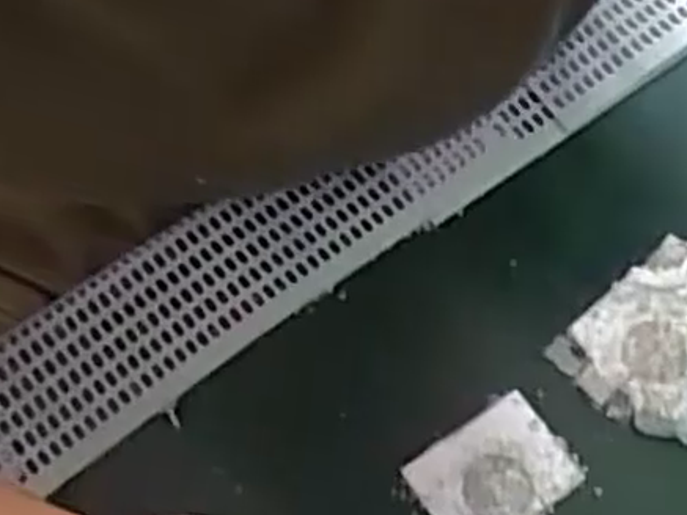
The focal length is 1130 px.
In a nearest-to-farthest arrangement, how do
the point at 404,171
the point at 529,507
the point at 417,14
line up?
the point at 417,14
the point at 529,507
the point at 404,171

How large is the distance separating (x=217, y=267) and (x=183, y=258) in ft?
0.040

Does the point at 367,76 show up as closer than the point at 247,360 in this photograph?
Yes

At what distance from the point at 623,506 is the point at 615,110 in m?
0.137

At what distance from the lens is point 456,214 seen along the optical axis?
0.388 m

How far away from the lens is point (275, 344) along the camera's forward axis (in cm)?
37.5

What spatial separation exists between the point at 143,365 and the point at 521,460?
12.7 centimetres

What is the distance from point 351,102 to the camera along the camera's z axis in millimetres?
304

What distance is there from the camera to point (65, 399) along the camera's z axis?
0.373 m

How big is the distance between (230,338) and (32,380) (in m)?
0.066

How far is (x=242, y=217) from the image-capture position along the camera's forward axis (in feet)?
1.274

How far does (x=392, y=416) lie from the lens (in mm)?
366

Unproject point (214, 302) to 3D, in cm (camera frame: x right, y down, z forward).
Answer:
(-4.3, 1.5, 38.0)

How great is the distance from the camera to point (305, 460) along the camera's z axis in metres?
0.362

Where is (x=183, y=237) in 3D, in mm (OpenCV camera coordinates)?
(-55, -7, 387)

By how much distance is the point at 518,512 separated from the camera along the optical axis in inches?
13.90

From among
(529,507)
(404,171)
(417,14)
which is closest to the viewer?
(417,14)

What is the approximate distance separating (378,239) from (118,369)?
0.318ft

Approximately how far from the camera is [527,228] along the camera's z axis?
38.5cm

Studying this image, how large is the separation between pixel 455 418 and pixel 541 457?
3.0cm

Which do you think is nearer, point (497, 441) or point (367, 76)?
point (367, 76)

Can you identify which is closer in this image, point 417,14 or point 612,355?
point 417,14

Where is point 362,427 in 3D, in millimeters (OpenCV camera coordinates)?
(6, 55, 365)
